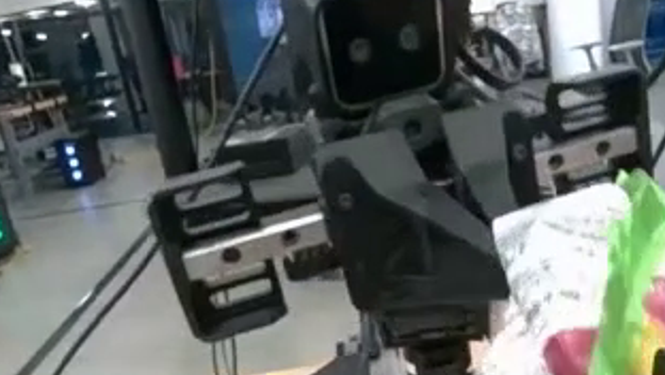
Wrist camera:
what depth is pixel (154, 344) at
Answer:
Roughly 287.6 cm from the viewpoint.
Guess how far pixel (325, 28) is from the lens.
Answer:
Estimated at 23.8 cm.
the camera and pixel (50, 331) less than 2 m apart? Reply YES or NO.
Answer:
NO.
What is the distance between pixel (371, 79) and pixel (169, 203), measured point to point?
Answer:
Around 8.1 cm, point to point.
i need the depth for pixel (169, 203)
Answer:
About 24.5 cm.
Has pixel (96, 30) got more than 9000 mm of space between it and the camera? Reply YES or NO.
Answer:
NO.
